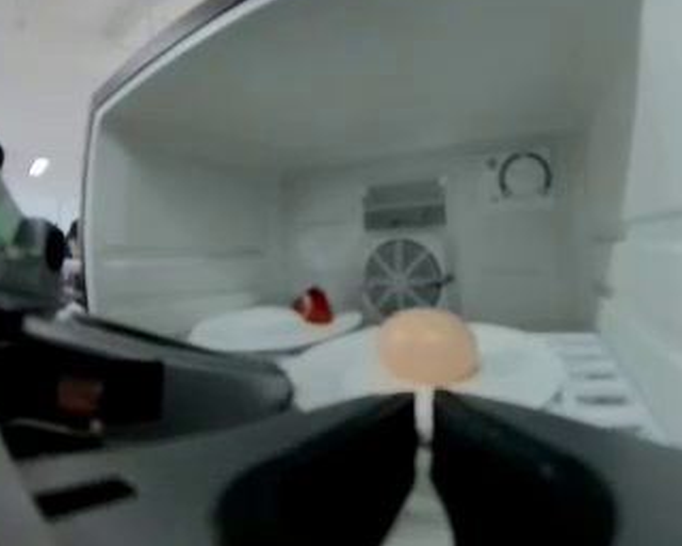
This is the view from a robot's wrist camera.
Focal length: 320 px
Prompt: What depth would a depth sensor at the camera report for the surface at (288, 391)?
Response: It's 140 mm away.

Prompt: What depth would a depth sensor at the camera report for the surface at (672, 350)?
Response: It's 77 mm away.

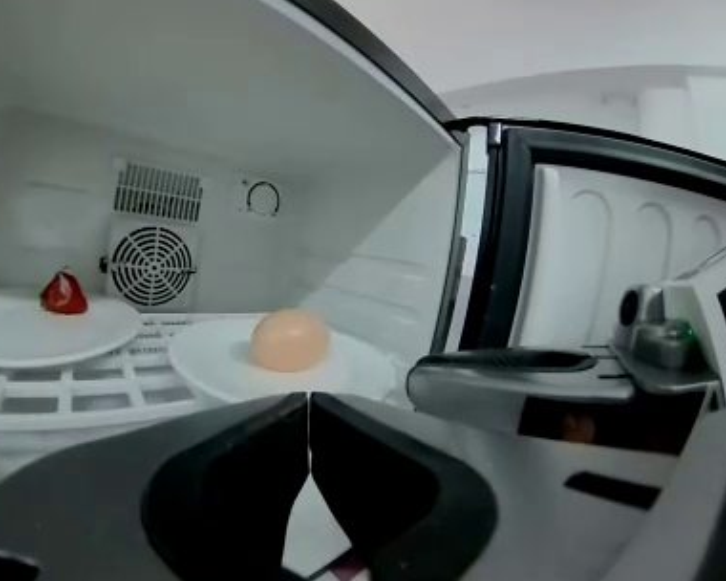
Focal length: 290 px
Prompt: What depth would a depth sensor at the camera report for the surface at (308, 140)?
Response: It's 223 mm away.

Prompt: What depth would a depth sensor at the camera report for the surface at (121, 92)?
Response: It's 123 mm away.

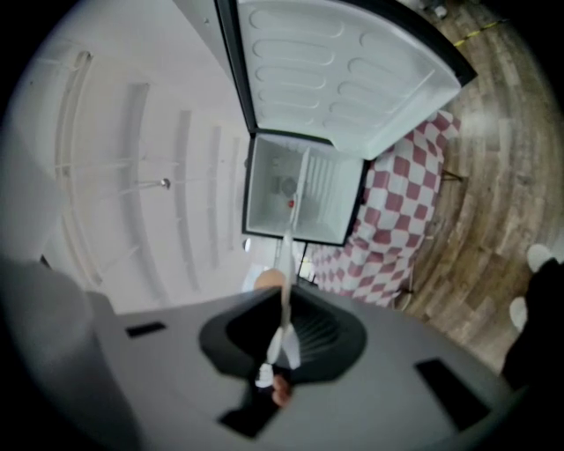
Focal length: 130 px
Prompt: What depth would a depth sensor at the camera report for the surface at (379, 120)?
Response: It's 244 mm away.

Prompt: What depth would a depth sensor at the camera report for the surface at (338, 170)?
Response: It's 644 mm away.

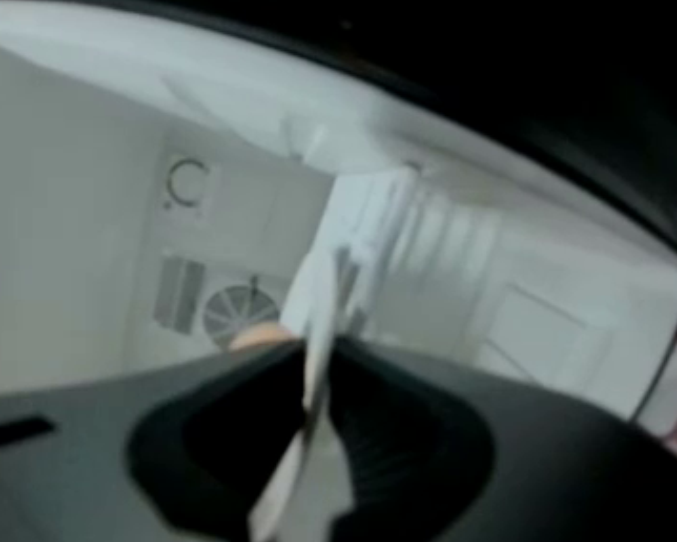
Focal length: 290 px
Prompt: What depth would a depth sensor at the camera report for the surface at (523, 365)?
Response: It's 247 mm away.

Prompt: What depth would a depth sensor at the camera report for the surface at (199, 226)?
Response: It's 258 mm away.

